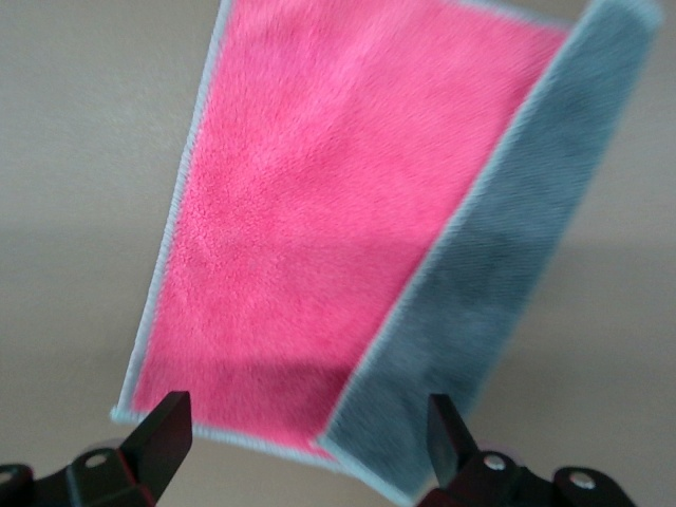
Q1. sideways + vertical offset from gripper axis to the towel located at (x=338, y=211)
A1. 0.4 inches right / 3.0 inches up

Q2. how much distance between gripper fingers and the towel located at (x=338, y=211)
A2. approximately 3.5 inches

